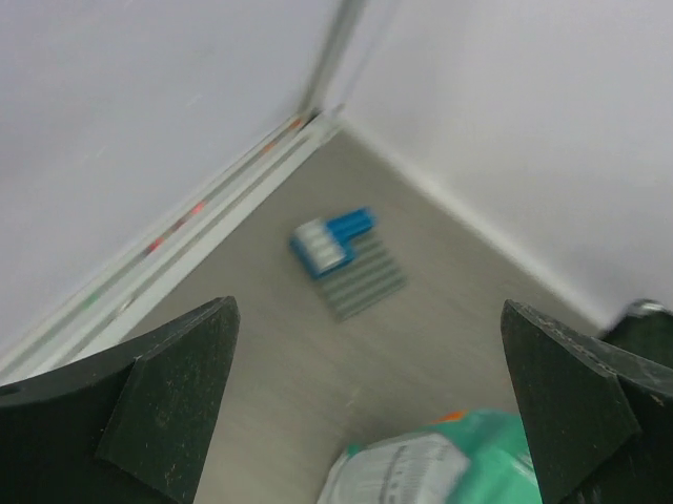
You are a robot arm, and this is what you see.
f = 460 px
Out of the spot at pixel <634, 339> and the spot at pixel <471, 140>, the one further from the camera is the spot at pixel <471, 140>.
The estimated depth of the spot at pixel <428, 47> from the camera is 641 mm.
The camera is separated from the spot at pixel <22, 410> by 63 mm.
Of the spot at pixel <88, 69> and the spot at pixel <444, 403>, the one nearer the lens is the spot at pixel <88, 69>.
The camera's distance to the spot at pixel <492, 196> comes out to 744 mm.
